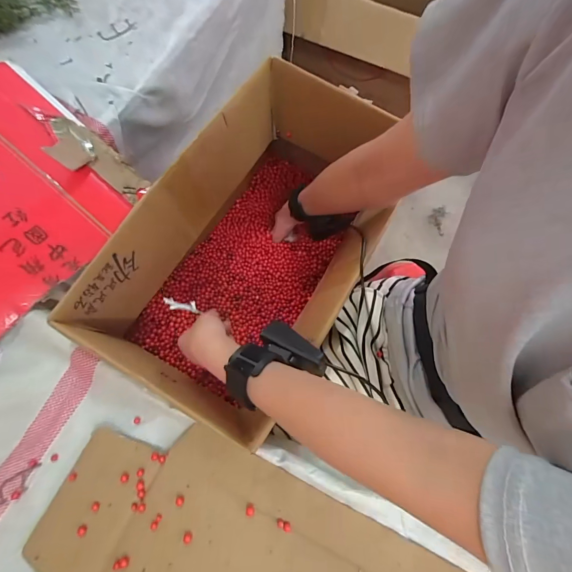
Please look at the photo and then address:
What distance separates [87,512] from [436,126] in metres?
0.49

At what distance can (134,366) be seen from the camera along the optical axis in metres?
0.35

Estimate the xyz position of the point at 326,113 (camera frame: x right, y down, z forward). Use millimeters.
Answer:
(63, -272, 507)

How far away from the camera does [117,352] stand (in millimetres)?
358

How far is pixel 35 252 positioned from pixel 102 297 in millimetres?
101

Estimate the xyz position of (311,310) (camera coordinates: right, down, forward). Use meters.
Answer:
(0.034, 0.032, 0.425)

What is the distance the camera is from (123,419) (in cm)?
37.3

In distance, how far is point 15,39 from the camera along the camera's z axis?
0.51 meters

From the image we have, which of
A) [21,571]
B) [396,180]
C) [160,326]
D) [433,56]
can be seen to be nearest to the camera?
[433,56]

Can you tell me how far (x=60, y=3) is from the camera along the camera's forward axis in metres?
0.52

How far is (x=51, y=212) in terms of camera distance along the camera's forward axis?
405 millimetres

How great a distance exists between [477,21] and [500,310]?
179 millimetres

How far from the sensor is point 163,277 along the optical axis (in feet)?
1.52

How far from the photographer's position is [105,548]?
1.088 ft

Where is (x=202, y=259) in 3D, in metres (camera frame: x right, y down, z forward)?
(-0.144, -0.046, 0.560)

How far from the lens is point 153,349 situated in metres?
0.47

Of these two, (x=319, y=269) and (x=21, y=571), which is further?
(x=319, y=269)

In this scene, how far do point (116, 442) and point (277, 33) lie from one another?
3.097ft

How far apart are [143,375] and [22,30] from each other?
1.948 ft

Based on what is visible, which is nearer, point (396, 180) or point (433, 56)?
point (433, 56)

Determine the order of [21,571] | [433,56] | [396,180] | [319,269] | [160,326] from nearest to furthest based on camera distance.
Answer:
[433,56], [396,180], [21,571], [160,326], [319,269]

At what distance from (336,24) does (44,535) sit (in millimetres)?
1209

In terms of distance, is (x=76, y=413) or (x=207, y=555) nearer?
(x=207, y=555)
